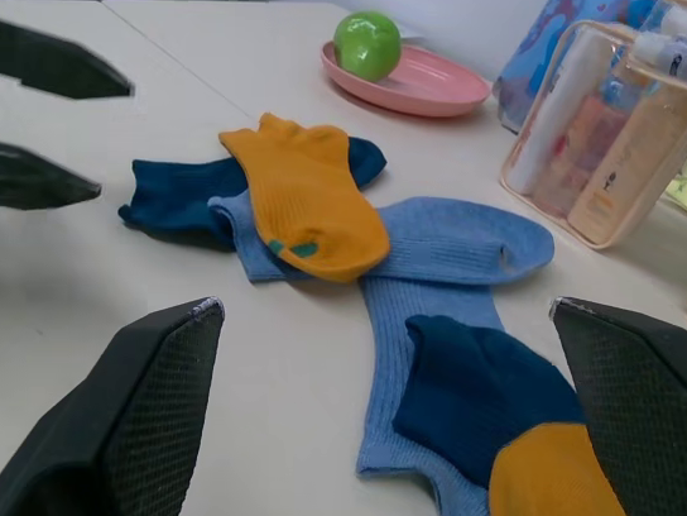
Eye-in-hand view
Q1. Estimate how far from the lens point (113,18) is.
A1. Roughly 21.8 inches.

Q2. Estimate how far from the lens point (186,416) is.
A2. Roughly 3.2 inches.

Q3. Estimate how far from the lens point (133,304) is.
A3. Roughly 9.4 inches.

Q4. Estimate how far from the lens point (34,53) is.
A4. Roughly 8.8 inches.

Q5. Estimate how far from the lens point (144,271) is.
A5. Roughly 10.2 inches.

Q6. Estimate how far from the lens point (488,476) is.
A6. Roughly 7.7 inches.

